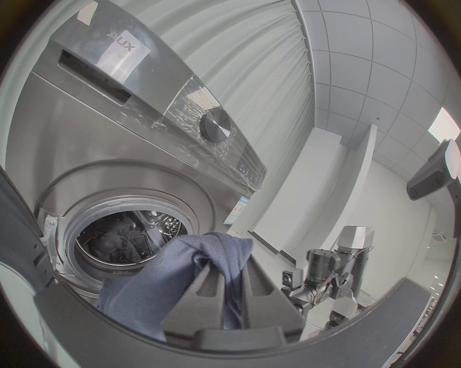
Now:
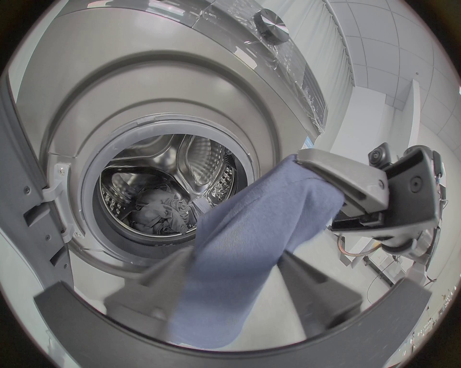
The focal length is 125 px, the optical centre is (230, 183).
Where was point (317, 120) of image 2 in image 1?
[250, 185]
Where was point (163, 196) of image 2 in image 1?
[120, 227]
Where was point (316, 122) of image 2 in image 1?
[249, 186]
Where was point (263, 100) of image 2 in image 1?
[200, 183]
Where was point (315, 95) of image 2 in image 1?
[252, 167]
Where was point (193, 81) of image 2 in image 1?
[147, 176]
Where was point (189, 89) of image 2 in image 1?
[144, 181]
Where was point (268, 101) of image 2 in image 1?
[205, 183]
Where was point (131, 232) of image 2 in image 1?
[95, 261]
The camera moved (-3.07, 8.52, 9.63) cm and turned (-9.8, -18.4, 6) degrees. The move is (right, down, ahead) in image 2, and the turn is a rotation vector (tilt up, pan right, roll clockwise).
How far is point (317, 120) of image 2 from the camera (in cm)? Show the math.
Same point in image 1: (250, 185)
Lens distortion: too large to triangulate
Depth: about 25.0 cm
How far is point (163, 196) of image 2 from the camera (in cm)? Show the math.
Same point in image 1: (120, 227)
Lens distortion: too large to triangulate
Depth: about 41.4 cm
